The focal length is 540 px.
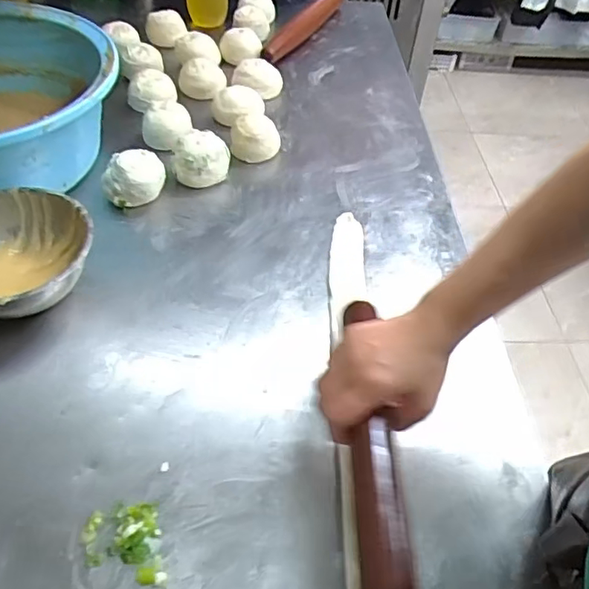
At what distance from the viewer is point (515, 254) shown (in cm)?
41.6

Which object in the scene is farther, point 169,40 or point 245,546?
point 169,40

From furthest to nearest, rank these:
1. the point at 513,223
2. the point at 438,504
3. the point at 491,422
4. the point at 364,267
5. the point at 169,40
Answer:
1. the point at 491,422
2. the point at 169,40
3. the point at 364,267
4. the point at 438,504
5. the point at 513,223

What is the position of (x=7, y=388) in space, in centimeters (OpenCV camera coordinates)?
(-28.2, 9.3, 53.4)

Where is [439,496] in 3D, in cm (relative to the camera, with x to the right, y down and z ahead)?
(12.5, 17.5, 47.0)

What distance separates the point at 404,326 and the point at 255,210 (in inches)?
13.45

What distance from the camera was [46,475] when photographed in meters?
0.465

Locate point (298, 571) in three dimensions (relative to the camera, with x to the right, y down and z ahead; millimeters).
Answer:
(3, 217, 425)

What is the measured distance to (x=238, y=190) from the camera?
2.487 ft

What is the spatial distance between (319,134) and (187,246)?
1.081ft

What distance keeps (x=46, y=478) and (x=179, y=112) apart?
0.564 metres

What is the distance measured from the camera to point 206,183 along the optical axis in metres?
0.749

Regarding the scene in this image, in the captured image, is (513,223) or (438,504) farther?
(438,504)

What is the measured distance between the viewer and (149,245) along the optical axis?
672 mm

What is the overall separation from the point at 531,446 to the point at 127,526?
1.402 meters

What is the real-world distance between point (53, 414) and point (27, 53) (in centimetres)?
63.0

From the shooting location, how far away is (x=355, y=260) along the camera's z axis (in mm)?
684

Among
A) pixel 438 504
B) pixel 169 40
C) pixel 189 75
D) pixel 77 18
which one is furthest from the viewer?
pixel 169 40

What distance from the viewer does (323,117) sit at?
2.968 feet

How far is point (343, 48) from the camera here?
107.7cm

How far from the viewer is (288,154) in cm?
81.9

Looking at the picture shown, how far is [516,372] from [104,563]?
57.56 inches
